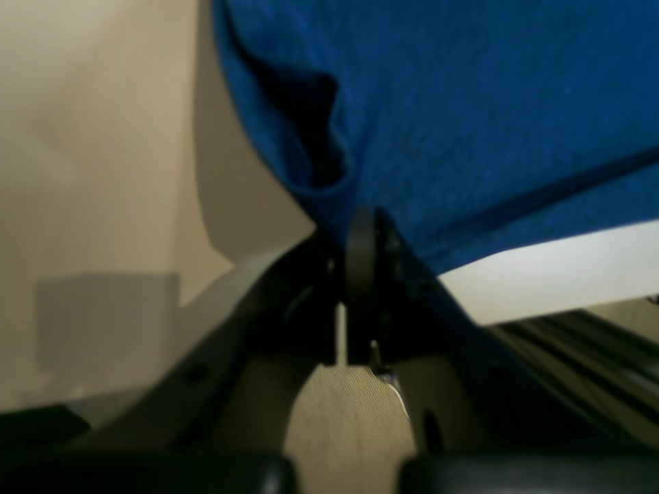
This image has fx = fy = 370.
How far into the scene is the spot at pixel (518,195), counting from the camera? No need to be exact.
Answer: Roughly 6 inches.
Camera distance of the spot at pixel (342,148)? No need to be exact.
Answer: Roughly 5 inches.
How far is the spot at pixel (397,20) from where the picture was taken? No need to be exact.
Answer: Roughly 5 inches.
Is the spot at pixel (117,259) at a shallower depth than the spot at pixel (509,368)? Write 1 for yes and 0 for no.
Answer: 0
